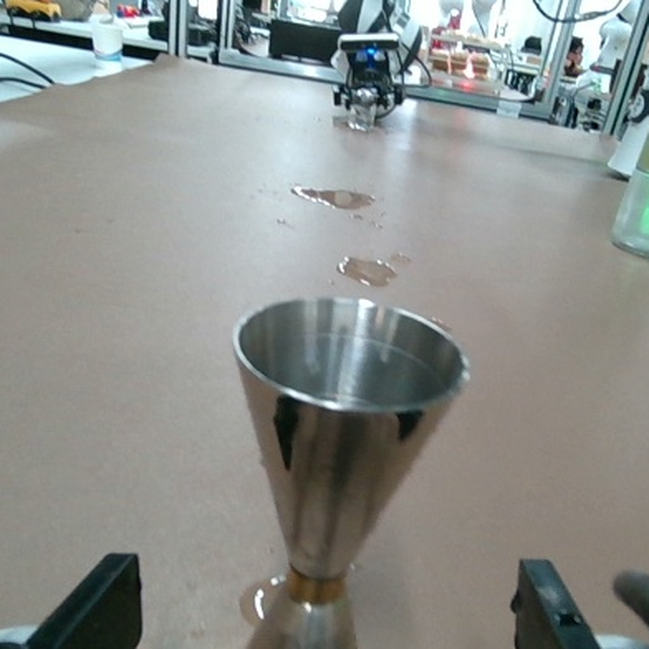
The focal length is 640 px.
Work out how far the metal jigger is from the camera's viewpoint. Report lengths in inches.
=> 6 in
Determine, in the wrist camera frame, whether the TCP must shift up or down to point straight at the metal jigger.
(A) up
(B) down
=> (A) up
